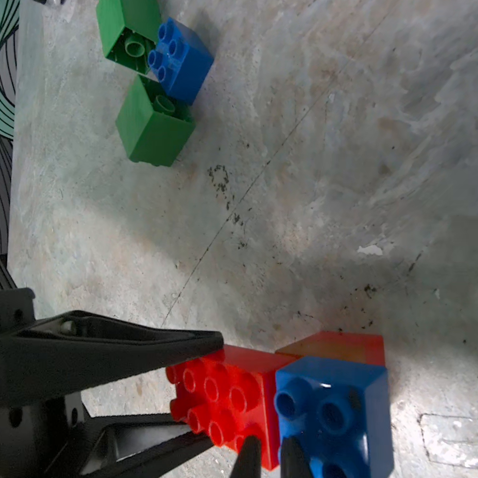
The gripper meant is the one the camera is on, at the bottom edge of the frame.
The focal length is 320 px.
[request] If the end effector wanted to touch the small blue brick at x=179, y=58, how should it shift along each of its own axes?
A: 5.3 cm left, 10.7 cm down, 16.7 cm forward
B: 5.3 cm right, 10.7 cm down, 16.7 cm forward
C: 5.3 cm right, 10.7 cm up, 16.7 cm forward
D: 5.3 cm left, 10.7 cm up, 16.7 cm forward
[reply] D
